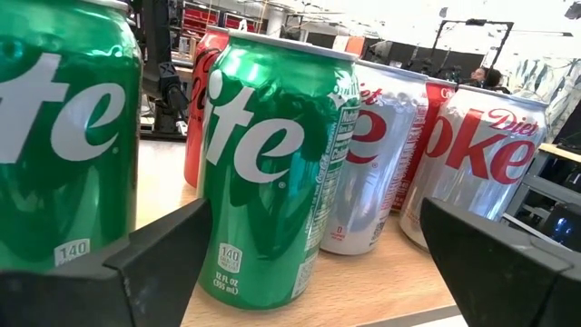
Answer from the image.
Q1. Please say whether the green cans at (273, 173) lies to the right of the robot's hand.
A1. no

